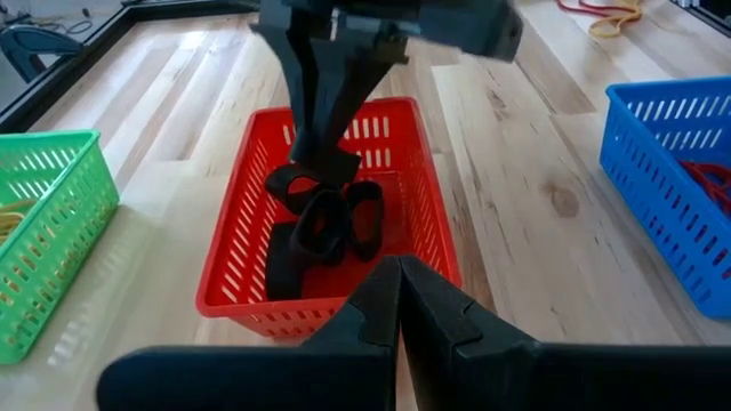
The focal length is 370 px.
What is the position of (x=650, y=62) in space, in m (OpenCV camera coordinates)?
(0.283, -0.147, 0.366)

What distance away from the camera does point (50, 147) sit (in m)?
0.256

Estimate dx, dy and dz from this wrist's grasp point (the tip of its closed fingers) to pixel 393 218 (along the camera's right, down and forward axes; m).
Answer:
(0.007, -0.012, 0.142)

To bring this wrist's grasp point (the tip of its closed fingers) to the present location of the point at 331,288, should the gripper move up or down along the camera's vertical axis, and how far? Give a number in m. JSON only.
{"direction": "down", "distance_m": 0.027}

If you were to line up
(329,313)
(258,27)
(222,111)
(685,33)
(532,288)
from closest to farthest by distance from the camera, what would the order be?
1. (329,313)
2. (258,27)
3. (532,288)
4. (222,111)
5. (685,33)

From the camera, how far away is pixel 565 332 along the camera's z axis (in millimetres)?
193

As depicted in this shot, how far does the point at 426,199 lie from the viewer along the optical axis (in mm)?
202

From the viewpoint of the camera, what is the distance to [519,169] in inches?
10.92

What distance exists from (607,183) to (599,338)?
0.123 m

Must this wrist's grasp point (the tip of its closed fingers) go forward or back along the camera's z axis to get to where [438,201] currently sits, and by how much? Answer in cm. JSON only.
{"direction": "forward", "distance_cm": 7.4}

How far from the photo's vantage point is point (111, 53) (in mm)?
477

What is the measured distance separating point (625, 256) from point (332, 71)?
0.660ft

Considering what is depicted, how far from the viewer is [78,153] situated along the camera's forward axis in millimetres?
257

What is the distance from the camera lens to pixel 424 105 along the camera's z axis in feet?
1.126

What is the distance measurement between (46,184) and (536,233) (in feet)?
1.156

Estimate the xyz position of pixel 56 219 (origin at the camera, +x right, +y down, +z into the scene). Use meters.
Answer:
(-0.186, 0.007, 0.218)

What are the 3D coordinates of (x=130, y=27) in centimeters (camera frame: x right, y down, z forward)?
(-34.3, -26.2, 53.0)

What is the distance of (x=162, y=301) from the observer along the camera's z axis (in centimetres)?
22.3

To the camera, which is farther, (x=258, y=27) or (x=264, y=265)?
(x=264, y=265)

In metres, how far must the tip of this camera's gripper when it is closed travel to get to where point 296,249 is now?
0.096

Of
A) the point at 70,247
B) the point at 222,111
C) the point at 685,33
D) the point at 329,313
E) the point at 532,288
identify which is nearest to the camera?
the point at 329,313

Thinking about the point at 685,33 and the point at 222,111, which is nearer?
the point at 222,111

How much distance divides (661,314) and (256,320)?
209 millimetres

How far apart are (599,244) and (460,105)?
171 mm

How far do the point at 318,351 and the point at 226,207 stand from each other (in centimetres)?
17.3

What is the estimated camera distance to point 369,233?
0.774 feet

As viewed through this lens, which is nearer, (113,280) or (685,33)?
(113,280)
